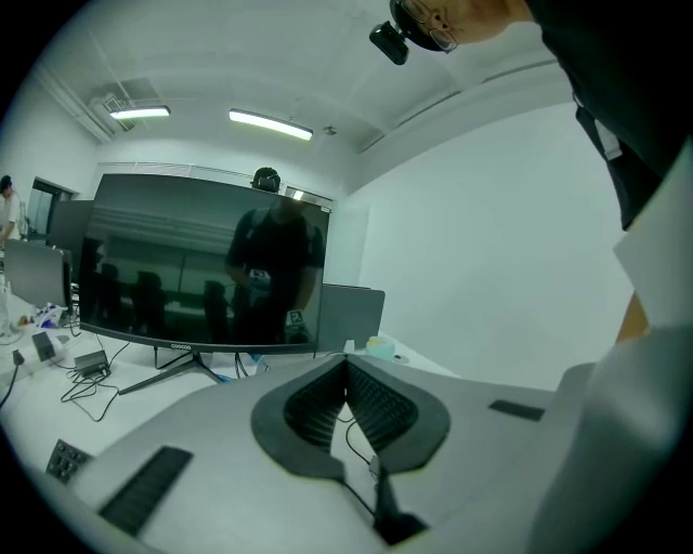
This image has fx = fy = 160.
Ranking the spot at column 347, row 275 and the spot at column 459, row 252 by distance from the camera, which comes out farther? the spot at column 347, row 275
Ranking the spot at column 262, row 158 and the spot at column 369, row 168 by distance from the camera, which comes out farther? the spot at column 369, row 168
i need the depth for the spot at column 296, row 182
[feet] 8.3 ft
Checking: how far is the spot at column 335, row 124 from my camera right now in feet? 7.5 ft
